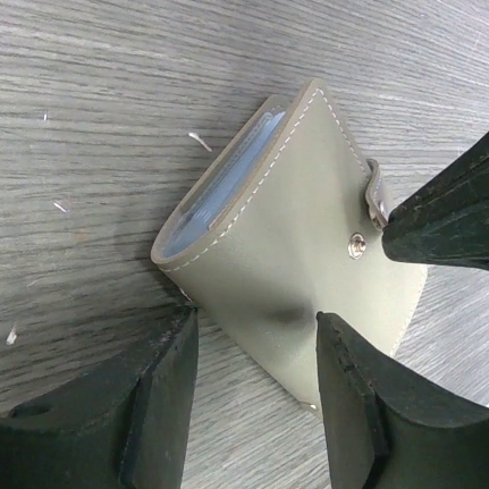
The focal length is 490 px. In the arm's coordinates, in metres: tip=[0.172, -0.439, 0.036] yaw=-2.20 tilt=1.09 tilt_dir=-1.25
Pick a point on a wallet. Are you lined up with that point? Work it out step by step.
Wallet: at (266, 250)
Where the gripper would land if lowered straight down: (256, 323)
Error right in the picture ≈ -0.007 m (measured in the arm's xy plane; from this camera angle, the point appears right of the landing spot)
Error up in the picture ≈ 0.023 m
Picture right, in the arm's axes = (cos(yaw), sin(yaw)) = (cos(-2.20), sin(-2.20)) = (-0.589, -0.808)
Picture up, in the arm's axes = (-sin(yaw), cos(yaw)) = (0.808, -0.589)
Move = error right · picture right + error up · picture up = -0.007 · (-0.589, -0.808) + 0.023 · (0.808, -0.589) = (0.023, -0.008) m
Target = tip + move = (0.172, -0.439) + (0.023, -0.008) = (0.195, -0.447) m
Length of the move = √(0.023² + (-0.008)²) = 0.024 m
Lined up (within 0.02 m)? 0.024 ≥ 0.02, so no
